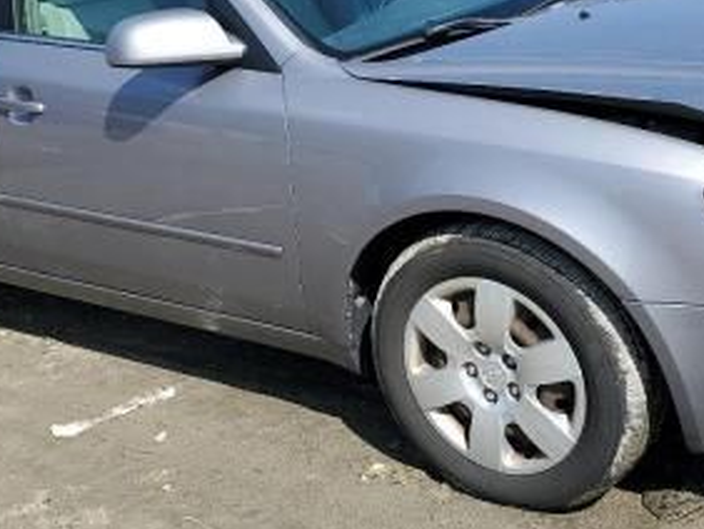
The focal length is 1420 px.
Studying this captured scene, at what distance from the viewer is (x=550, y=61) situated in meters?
3.34

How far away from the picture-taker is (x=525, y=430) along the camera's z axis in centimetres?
336

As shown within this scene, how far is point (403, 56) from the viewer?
11.7 ft

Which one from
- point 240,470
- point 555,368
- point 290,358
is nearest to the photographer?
point 555,368

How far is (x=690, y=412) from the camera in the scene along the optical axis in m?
3.11

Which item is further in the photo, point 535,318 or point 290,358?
point 290,358

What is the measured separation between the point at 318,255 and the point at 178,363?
1.18 m

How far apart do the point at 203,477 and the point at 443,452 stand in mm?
706

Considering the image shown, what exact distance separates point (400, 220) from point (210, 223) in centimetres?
64

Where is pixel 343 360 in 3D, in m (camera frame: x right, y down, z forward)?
(-0.02, 0.25, 3.73)

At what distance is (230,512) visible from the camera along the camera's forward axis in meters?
3.67

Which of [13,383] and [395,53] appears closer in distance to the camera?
[395,53]

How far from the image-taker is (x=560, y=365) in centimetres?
324

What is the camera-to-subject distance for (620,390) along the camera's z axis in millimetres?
3153

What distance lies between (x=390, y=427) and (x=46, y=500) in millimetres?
961

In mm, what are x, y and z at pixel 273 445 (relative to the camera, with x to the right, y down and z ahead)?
(-220, 504, 3994)

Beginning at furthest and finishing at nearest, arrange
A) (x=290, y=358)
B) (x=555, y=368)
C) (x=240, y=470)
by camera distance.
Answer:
(x=290, y=358), (x=240, y=470), (x=555, y=368)

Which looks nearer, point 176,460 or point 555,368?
point 555,368

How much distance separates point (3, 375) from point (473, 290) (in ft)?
6.59

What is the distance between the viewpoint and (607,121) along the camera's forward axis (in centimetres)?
313

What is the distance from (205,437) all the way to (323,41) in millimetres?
1202

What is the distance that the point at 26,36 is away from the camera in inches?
167

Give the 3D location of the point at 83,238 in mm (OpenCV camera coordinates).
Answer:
(-793, -78, 4192)
